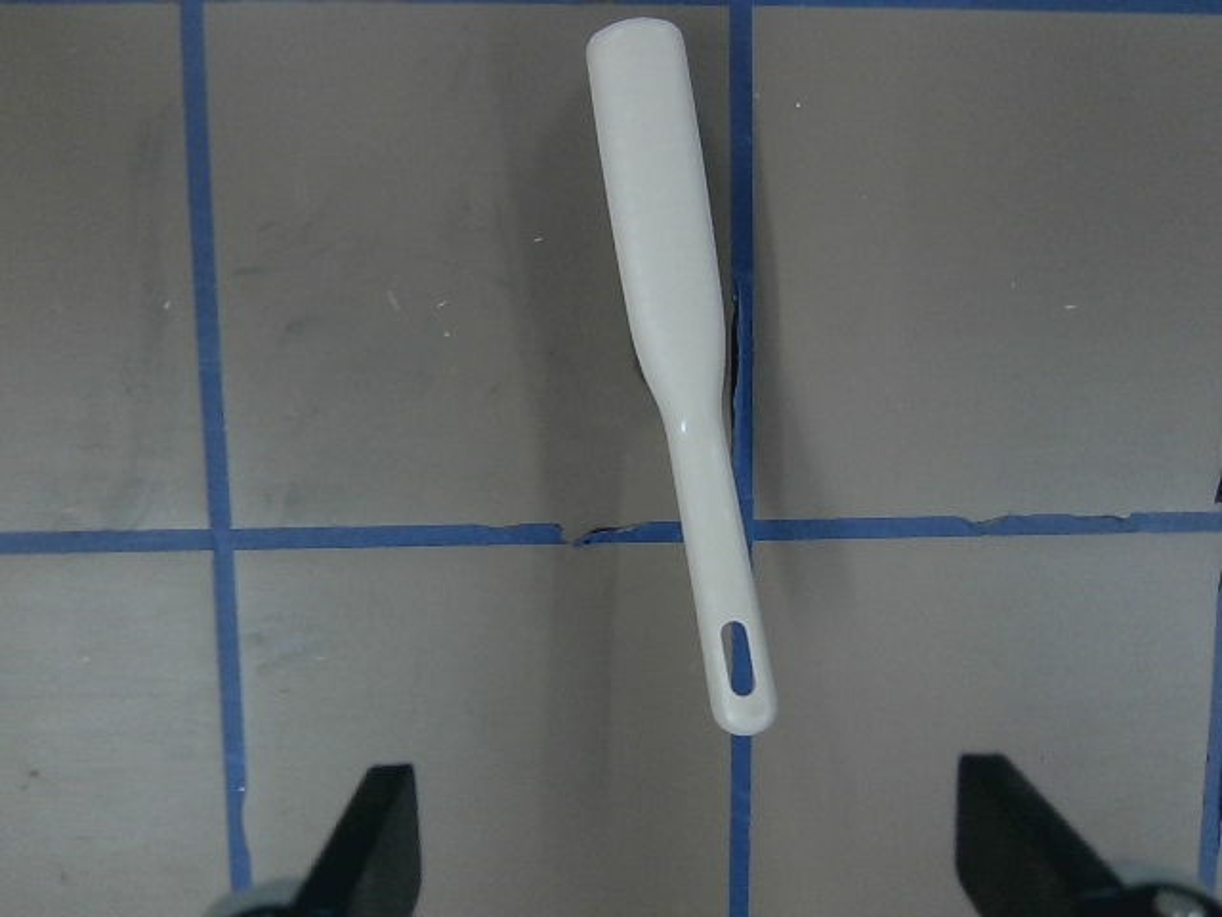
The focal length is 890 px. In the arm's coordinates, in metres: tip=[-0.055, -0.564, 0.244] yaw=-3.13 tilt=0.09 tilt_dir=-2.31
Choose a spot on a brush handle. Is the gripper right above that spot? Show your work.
Brush handle: at (638, 62)
Going straight down, the gripper lands at: (614, 564)
Error right in the picture: about 0.009 m
Error up in the picture: about 0.203 m
Picture right, in the arm's axes = (cos(yaw), sin(yaw)) = (cos(-3.13), sin(-3.13)) = (-1.000, -0.012)
Picture up, in the arm's axes = (-sin(yaw), cos(yaw)) = (0.012, -1.000)
Move = error right * picture right + error up * picture up = 0.009 * (-1.000, -0.012) + 0.203 * (0.012, -1.000) = (-0.007, -0.203) m
Target = tip + move = (-0.055, -0.564) + (-0.007, -0.203) = (-0.062, -0.767) m
Length of the move = sqrt((-0.007)^2 + (-0.203)^2) = 0.203 m
Lined up (within 0.02 m)? 0.203 >= 0.02, so no
